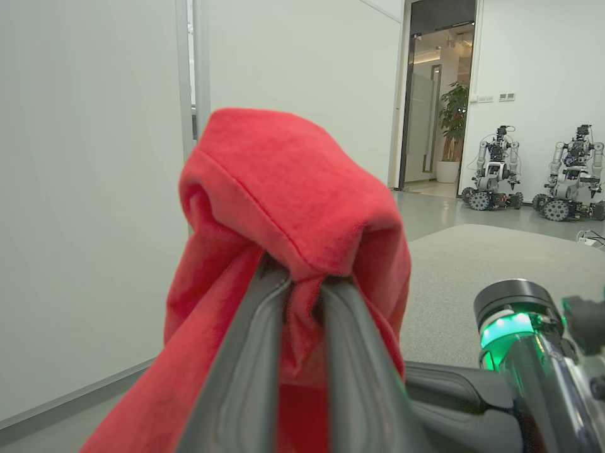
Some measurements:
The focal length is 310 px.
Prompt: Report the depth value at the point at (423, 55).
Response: About 449.9 centimetres from the camera.

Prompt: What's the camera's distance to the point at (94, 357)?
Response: Roughly 74.0 centimetres from the viewpoint.

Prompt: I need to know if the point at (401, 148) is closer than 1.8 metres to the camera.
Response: nope

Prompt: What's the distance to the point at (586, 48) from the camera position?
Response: About 293.4 centimetres from the camera.

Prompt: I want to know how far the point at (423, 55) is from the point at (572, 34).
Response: Close to 187.9 centimetres.

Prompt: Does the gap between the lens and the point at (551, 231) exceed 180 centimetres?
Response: yep

